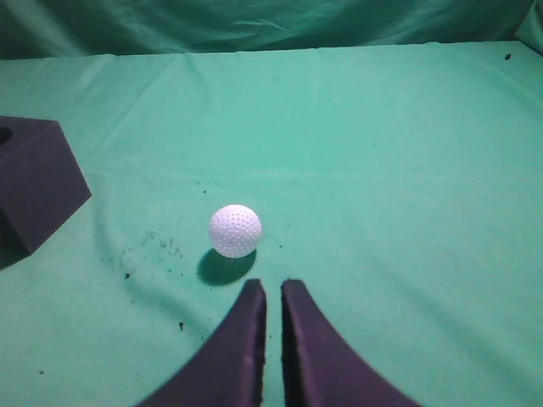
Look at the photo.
How far in front of the tool tip does the ball at [234, 231] sit along the tool axis, ignoring sideways offset? Tell me briefly. Something like 15.1 cm.
I'm aiming for the cube at [35, 181]: left or right from here? Tell me briefly. Left!
how far left-right is the ball at [234, 231] relative to the hand
Tell me briefly. About 2.2 cm left, I think.
How far to go forward till I'm level with the cube at [35, 181]? Tell me briefly. Approximately 21.1 cm.
